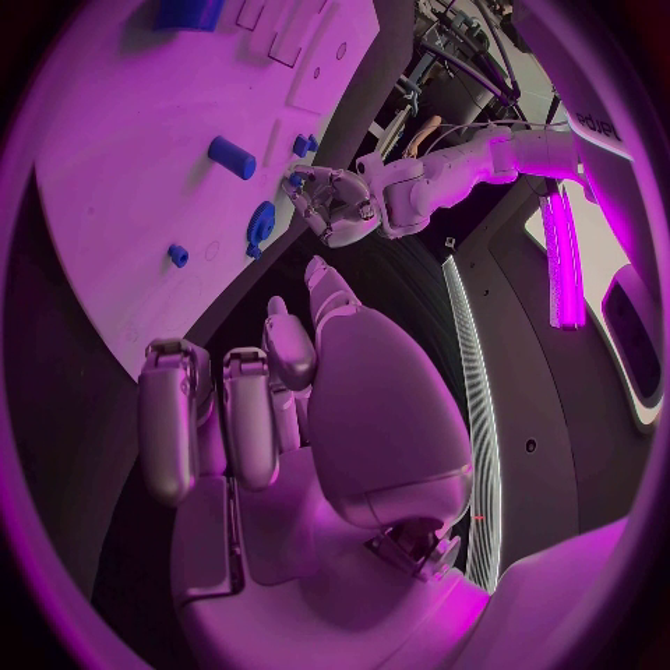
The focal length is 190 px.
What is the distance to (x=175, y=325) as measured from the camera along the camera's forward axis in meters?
0.185

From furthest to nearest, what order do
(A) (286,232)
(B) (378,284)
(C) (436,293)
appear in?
(C) (436,293) → (B) (378,284) → (A) (286,232)

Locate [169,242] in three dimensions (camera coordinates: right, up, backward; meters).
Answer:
(-0.130, 0.060, -0.113)

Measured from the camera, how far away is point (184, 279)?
0.540 feet

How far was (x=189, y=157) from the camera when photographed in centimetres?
8.7

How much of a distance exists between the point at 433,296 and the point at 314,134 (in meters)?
2.390

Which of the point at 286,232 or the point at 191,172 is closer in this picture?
the point at 191,172

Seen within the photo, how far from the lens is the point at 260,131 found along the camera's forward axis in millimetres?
144

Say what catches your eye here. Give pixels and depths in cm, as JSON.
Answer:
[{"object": "blue peg", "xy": [232, 158], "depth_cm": 10.0}]

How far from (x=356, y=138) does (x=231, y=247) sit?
569mm

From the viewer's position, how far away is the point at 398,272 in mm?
1916

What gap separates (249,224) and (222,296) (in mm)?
115

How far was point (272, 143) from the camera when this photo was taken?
6.72 inches

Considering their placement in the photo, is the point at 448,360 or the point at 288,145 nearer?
the point at 288,145

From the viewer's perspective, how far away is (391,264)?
75.44 inches

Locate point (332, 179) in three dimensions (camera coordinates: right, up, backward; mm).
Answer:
(5, 185, -243)

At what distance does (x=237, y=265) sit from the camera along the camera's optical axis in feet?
0.953

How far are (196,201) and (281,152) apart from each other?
0.134 metres
